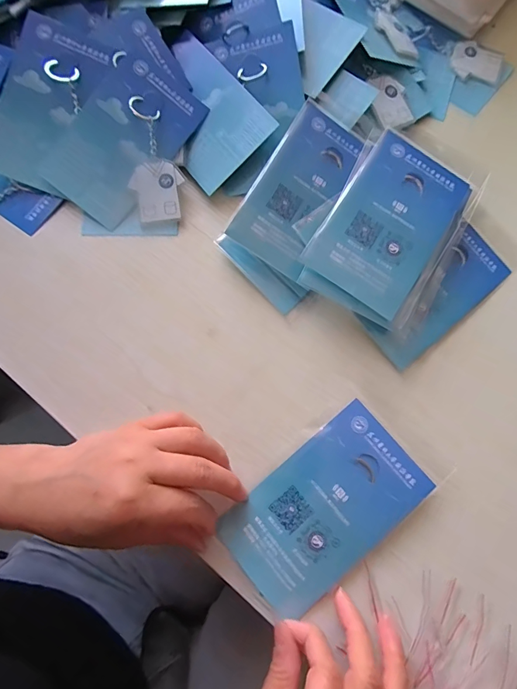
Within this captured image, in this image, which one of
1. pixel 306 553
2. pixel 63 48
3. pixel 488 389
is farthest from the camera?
pixel 63 48

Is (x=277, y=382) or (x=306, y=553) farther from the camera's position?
(x=277, y=382)

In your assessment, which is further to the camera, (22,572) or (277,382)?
(22,572)

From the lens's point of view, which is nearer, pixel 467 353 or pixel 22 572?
pixel 467 353

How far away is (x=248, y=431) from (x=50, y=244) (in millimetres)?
225

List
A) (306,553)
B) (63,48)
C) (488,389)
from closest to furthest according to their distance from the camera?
(306,553) < (488,389) < (63,48)

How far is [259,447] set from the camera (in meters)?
0.281

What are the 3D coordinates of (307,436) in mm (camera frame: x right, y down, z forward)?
(36, 66, 280)

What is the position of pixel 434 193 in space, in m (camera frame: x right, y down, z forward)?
(0.140, -0.120, 0.309)

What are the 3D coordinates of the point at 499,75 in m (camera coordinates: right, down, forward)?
(0.241, -0.269, 0.388)

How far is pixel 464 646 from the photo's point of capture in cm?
25.2

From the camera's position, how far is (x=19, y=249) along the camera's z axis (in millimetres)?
320

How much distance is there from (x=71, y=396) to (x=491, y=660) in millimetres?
334

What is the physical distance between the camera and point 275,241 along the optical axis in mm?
310

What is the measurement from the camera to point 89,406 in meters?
0.287

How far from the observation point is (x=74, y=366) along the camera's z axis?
29.6 cm

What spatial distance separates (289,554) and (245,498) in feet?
0.152

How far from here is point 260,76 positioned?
13.27 inches

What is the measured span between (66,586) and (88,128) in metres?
0.428

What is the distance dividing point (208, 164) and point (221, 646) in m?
0.463

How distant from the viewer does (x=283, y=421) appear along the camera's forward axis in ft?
0.943

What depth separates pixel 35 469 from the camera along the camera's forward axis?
247 mm

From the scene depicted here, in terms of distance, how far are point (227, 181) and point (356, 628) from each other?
1.108ft
